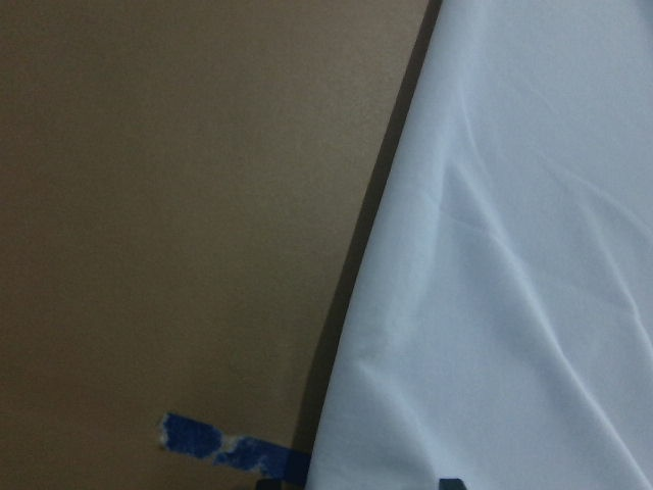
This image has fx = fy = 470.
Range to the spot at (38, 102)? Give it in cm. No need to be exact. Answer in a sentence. Along the camera's viewing axis, the spot at (38, 102) is 14 cm out.
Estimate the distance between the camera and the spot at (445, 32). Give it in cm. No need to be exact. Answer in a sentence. Along the camera's viewing axis, the spot at (445, 32) is 21 cm out.
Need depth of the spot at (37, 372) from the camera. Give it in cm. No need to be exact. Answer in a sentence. The spot at (37, 372) is at a depth of 13 cm.
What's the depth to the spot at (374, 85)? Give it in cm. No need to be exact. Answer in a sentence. The depth at the spot at (374, 85) is 19 cm.
